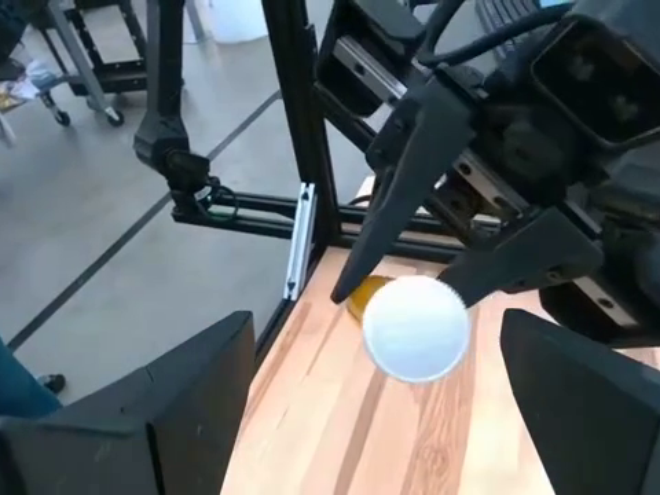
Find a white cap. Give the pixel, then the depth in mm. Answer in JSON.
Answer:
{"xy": [414, 327], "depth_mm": 112}

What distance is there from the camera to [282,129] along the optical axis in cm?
264.5

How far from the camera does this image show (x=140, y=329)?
5.271 feet

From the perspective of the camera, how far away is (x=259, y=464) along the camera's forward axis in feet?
1.408

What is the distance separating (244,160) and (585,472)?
246.9 cm

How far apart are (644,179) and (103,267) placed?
2041 millimetres

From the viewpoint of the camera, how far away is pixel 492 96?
168 millimetres

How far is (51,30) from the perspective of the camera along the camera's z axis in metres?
2.595

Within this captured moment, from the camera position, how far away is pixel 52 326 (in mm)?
1671

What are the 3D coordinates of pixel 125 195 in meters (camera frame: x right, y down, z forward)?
(-1.050, -0.265, 2.290)

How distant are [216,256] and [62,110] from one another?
2084mm

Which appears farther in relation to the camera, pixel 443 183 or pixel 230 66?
pixel 230 66

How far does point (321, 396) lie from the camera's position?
1.555 feet

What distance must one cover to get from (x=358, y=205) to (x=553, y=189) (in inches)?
19.02

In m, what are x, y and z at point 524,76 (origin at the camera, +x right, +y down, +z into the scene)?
(0.069, -0.060, 0.158)

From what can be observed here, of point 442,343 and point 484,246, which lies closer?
point 442,343

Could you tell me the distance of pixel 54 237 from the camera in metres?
2.096

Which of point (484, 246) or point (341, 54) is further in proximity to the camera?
point (341, 54)
